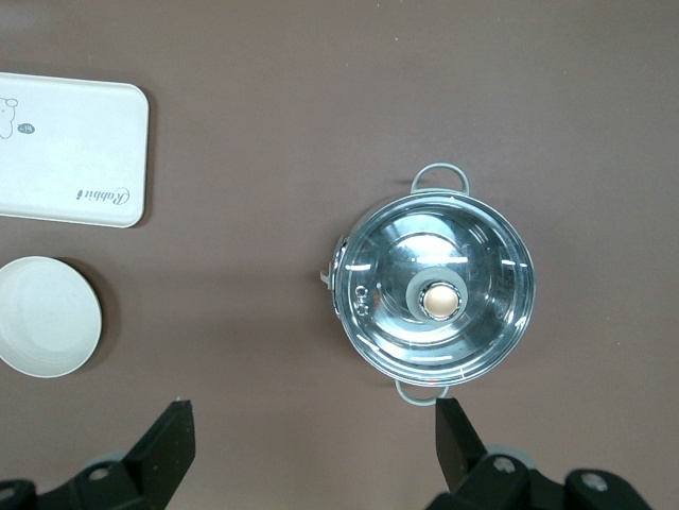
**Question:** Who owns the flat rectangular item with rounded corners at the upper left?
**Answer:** The photo doesn't show who owns it, so I can't tell.

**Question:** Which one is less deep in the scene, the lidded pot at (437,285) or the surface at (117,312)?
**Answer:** the lidded pot at (437,285)

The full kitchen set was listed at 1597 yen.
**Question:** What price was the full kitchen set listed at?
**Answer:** 1597 yen

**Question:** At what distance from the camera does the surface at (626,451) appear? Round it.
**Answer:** 64cm

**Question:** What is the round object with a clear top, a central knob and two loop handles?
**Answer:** A pot with a glass lid

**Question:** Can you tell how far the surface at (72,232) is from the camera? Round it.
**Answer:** 66cm

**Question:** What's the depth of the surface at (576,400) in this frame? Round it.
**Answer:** 63cm

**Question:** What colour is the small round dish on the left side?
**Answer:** The small round dish is white.

